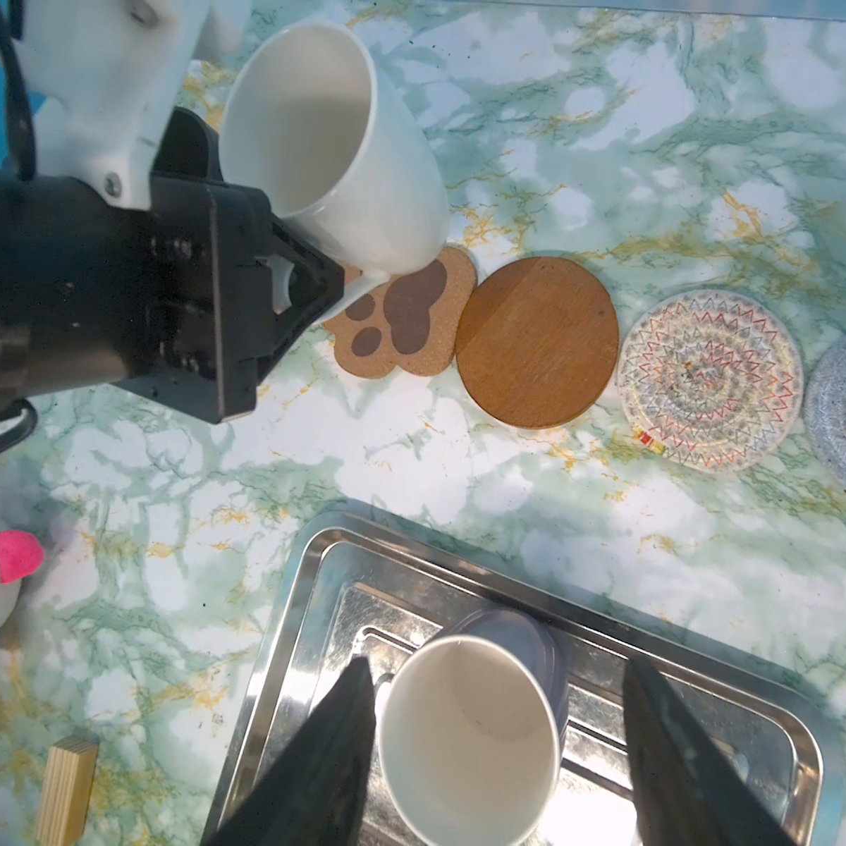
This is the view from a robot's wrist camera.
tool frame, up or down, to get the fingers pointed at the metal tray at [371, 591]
down
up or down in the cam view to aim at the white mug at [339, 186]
up
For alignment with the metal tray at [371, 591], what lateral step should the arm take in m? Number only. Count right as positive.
-0.079
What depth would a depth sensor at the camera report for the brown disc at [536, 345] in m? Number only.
0.316
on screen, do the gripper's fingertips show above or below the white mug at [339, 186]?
below
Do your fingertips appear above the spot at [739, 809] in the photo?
yes
